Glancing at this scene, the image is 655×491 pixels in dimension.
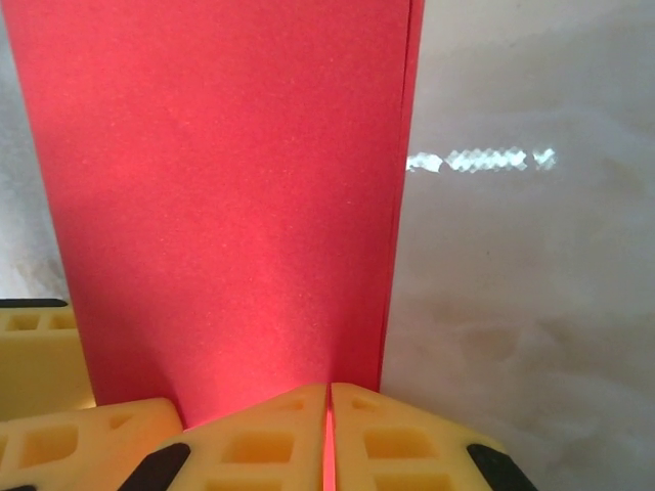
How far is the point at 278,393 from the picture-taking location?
98 millimetres

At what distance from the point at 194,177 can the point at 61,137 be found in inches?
1.18

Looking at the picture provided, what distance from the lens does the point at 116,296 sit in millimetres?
97

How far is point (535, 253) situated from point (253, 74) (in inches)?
2.32

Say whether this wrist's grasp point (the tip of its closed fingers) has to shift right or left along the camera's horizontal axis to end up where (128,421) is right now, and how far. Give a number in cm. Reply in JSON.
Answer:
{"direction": "left", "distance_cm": 4.6}

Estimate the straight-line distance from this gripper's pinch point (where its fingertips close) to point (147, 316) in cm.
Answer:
4.9

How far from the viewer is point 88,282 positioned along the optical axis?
0.317ft

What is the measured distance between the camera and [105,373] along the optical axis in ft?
0.35

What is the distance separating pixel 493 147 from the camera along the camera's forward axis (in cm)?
6.3

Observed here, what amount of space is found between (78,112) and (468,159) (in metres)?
0.08

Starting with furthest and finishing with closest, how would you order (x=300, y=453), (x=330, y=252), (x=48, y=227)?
1. (x=48, y=227)
2. (x=330, y=252)
3. (x=300, y=453)

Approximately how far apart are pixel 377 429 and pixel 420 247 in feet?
0.11

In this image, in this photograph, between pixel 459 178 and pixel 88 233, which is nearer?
pixel 459 178

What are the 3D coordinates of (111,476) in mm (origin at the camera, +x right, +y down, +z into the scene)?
(-43, 45, 78)

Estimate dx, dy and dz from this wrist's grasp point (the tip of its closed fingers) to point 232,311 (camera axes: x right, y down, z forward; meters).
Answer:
(-0.023, -0.021, 0.000)

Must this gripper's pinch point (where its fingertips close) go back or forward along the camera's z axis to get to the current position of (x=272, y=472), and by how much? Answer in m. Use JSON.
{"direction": "back", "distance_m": 0.036}

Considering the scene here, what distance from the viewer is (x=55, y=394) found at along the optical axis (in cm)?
11.2

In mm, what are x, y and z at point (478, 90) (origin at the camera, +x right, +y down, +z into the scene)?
(23, -25, 62)

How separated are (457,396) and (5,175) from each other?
18.9 cm

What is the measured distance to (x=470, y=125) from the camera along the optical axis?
6.4 centimetres

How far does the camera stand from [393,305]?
0.08m

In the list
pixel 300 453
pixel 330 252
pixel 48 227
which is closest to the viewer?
pixel 300 453

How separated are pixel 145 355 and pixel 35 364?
0.04 metres

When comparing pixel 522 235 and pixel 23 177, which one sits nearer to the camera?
pixel 522 235

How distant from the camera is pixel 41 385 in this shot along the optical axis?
0.362 feet

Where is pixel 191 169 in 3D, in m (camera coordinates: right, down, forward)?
(-0.028, -0.017, 0.084)
